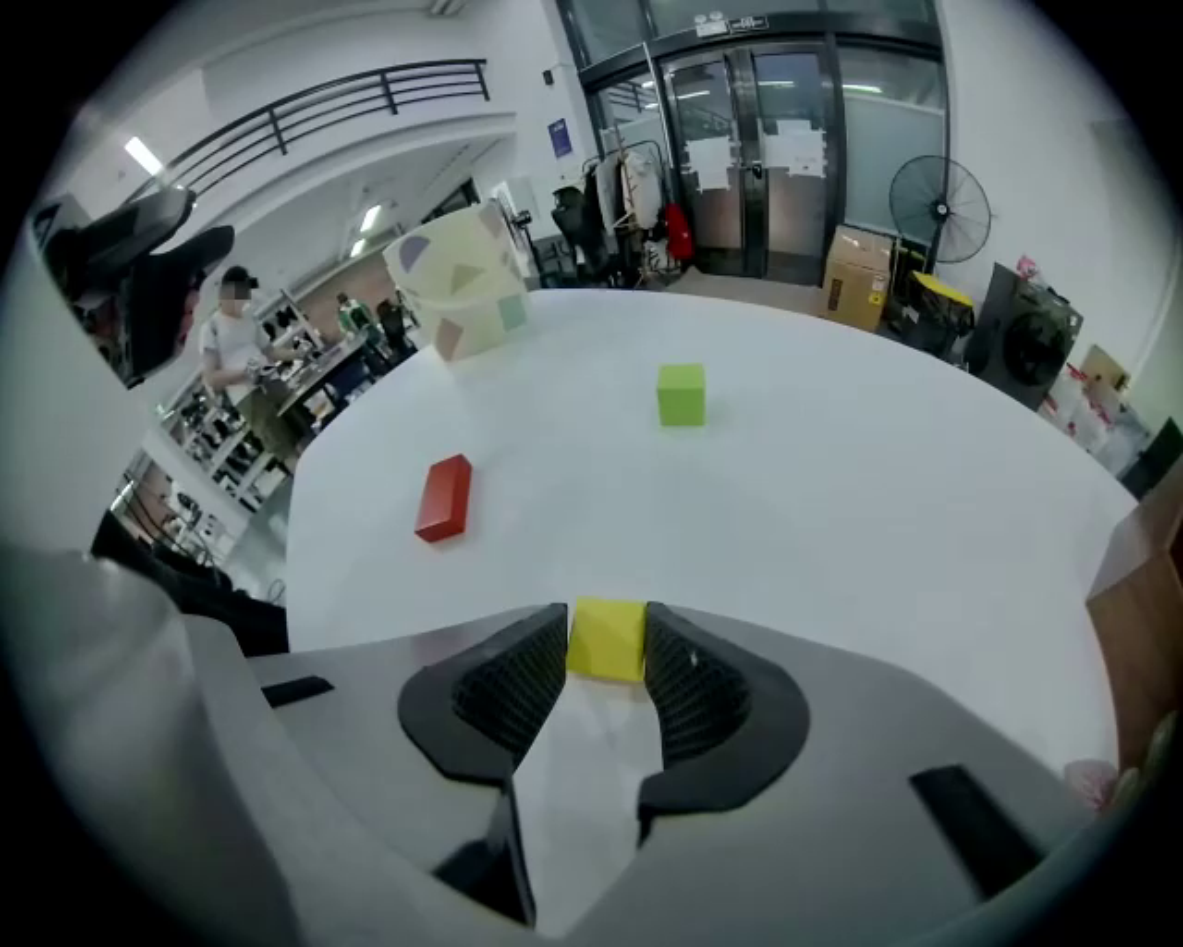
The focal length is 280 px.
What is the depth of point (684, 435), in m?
0.185
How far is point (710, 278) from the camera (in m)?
2.635
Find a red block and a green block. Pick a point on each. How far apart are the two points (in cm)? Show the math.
Red block: at (446, 491), depth ≈ 17.6 cm
Green block: at (679, 383), depth ≈ 17.3 cm
Offset across the image ≈ 17.1 cm
Depth offset = 17.6 − 17.3 = 0.3 cm
Distance = √(offset across the image² + depth offset²) = √(17.1² + 0.3²) = 17.1 cm
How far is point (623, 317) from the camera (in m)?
0.347
